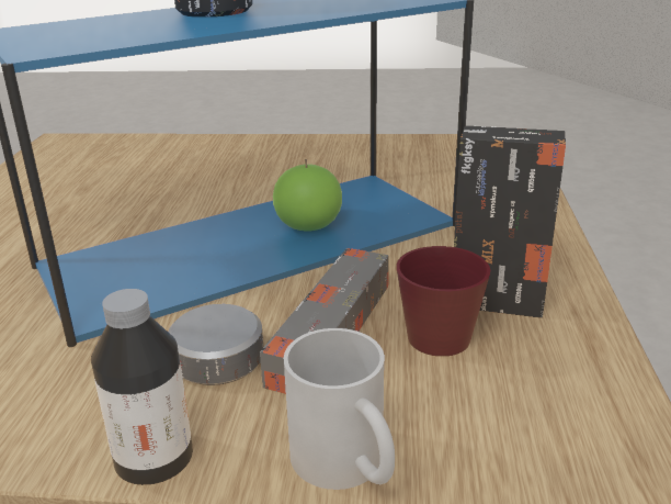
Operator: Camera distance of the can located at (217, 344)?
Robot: about 0.605m
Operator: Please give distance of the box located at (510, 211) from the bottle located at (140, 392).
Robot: about 0.367m
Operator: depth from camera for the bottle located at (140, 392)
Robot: about 0.474m
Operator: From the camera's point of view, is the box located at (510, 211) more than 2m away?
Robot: no
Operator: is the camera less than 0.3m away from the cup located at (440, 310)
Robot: no
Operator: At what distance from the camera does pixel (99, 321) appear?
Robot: about 0.690m
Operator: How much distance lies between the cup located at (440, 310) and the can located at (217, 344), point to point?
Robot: about 0.194m
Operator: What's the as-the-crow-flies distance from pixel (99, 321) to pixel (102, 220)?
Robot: about 0.263m
